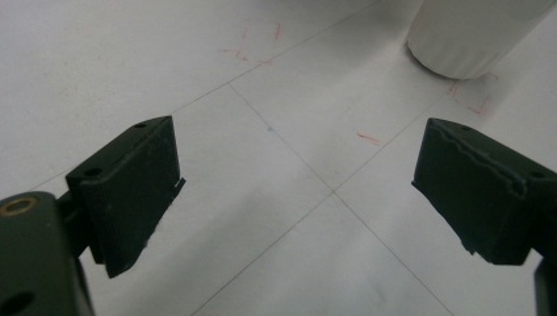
deeper object, the spot at pixel [400, 207] vs the spot at pixel [66, 40]	The spot at pixel [66, 40].
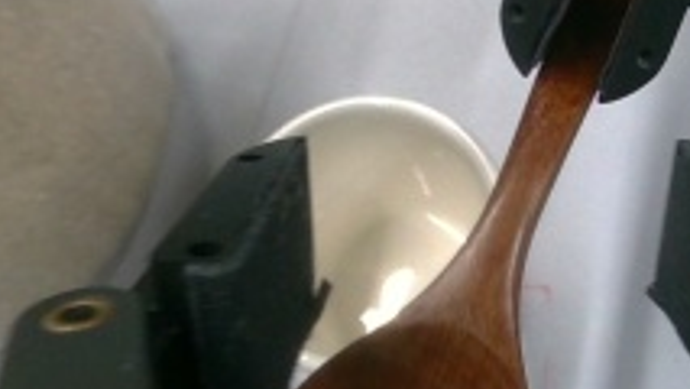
deeper object, the spot at pixel [244, 17] vs the spot at pixel [506, 257]	The spot at pixel [244, 17].
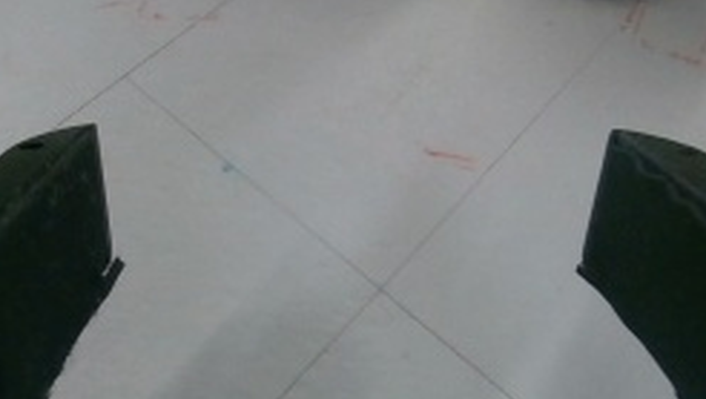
deeper object, the spot at pixel [242, 193] vs the spot at pixel [351, 12]	The spot at pixel [351, 12].
